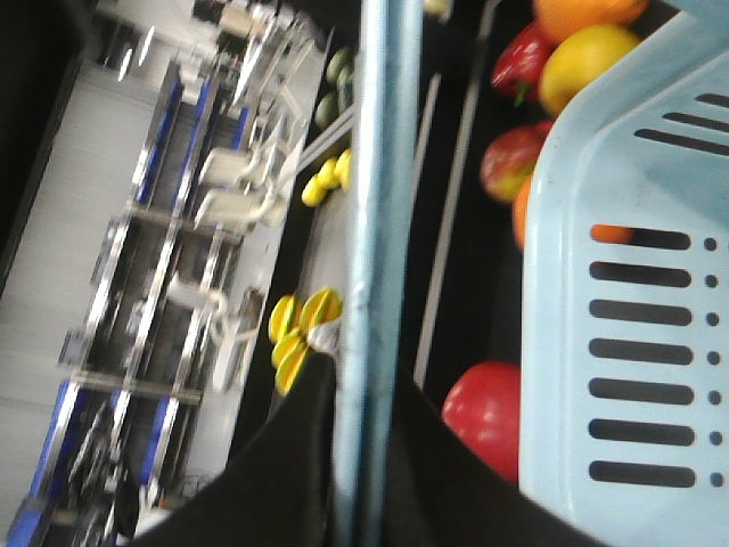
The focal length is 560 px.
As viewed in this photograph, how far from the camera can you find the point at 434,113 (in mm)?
723

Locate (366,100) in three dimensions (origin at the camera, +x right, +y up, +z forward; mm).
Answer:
(2, 21, 81)

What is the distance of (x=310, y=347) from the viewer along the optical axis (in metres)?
1.045

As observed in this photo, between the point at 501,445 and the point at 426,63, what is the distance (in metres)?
0.444

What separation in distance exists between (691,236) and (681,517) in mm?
117

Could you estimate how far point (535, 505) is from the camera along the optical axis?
0.218 ft

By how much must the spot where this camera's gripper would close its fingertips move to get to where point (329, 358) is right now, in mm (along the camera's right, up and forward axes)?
(-5, 8, -7)

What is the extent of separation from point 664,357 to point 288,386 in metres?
0.867

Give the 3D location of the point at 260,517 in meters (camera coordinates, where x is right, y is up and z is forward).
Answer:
(-0.010, -0.030, 0.062)

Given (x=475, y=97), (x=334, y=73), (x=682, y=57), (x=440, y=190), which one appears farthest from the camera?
(x=334, y=73)

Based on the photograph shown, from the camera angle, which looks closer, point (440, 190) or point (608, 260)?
point (608, 260)

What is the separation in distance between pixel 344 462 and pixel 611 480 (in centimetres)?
19.3

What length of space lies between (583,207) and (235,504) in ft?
0.706

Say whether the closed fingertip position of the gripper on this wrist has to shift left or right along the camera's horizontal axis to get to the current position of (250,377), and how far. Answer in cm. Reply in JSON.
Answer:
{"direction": "left", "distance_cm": 22.6}

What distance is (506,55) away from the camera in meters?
0.592

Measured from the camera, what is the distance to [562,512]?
22.5 cm

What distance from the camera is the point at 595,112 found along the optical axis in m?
0.214

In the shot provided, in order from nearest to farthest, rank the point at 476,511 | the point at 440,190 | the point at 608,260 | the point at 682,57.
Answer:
the point at 476,511 → the point at 682,57 → the point at 608,260 → the point at 440,190

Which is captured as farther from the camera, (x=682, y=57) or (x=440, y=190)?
(x=440, y=190)

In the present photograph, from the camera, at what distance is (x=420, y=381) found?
0.563m

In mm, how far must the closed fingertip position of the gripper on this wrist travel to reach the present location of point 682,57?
148

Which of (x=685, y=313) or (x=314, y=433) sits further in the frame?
(x=685, y=313)

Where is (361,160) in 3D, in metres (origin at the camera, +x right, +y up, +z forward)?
(0.002, 0.013, 0.080)

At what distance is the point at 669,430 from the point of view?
23.9cm

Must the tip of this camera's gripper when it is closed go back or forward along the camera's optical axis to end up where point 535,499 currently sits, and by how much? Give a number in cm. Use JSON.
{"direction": "forward", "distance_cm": 10.5}

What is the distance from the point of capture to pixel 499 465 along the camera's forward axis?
1.440ft

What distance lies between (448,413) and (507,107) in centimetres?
34.5
